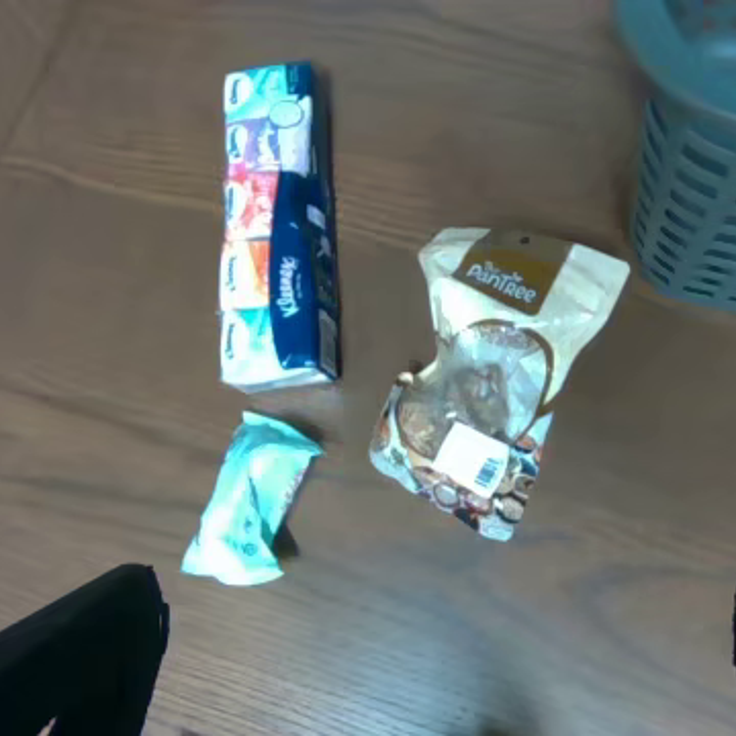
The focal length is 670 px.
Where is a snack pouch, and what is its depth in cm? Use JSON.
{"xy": [526, 287], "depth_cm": 47.2}
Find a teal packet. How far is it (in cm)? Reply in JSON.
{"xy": [270, 450], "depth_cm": 45.8}
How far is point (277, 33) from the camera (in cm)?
62.1
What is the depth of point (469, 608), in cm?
46.4
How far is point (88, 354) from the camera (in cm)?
54.6
